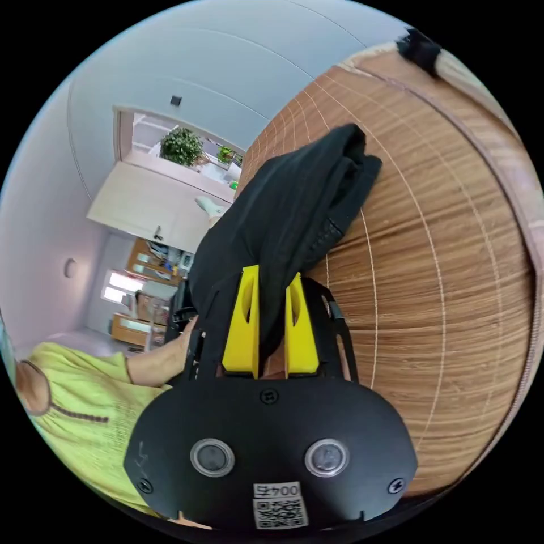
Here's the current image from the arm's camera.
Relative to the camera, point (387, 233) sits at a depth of 15 cm.
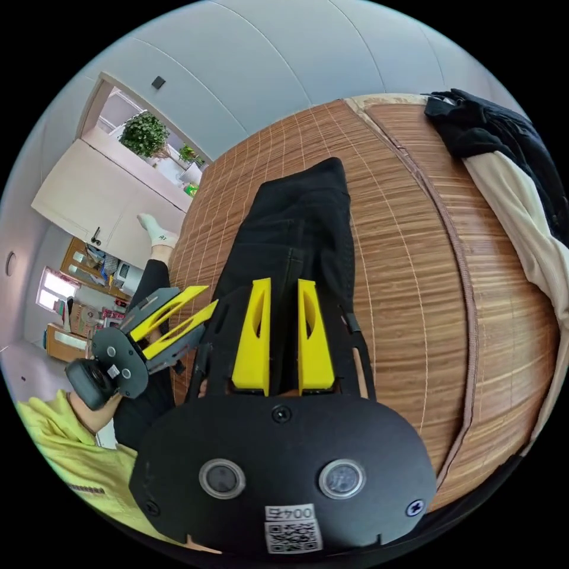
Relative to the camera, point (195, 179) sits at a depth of 204 cm.
